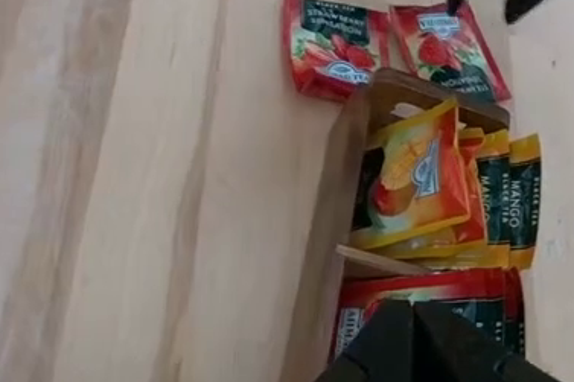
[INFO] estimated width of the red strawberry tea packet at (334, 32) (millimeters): 62
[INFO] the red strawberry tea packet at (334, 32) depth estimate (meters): 0.287
